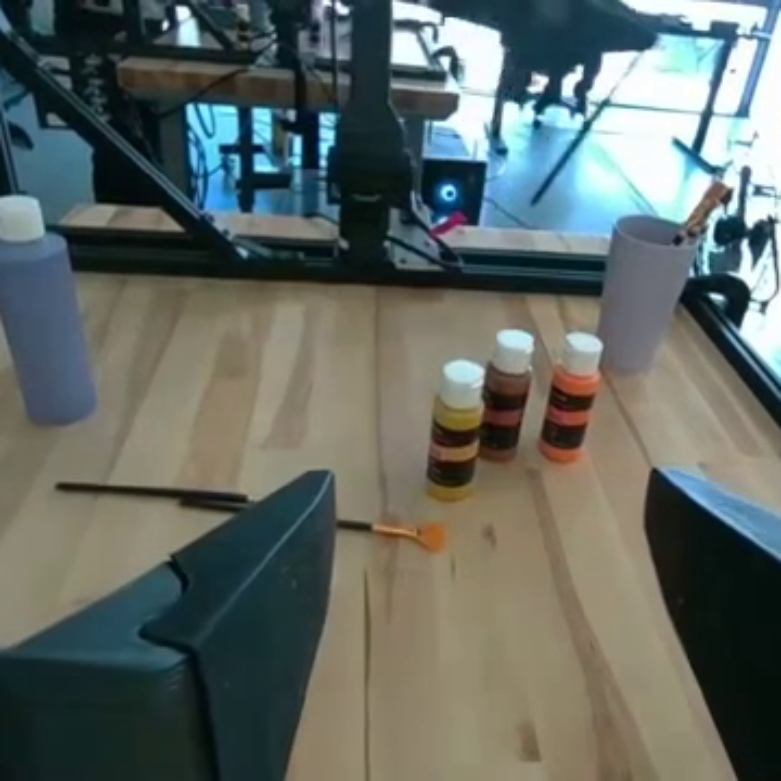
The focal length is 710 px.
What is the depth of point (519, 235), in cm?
91.4
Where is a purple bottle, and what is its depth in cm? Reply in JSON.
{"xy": [27, 252], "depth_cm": 45.4}
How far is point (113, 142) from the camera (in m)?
0.66
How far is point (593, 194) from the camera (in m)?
3.50
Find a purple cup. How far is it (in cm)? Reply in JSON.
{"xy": [649, 263], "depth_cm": 60.5}
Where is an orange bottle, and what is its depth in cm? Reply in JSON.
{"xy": [578, 378], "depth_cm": 50.6}
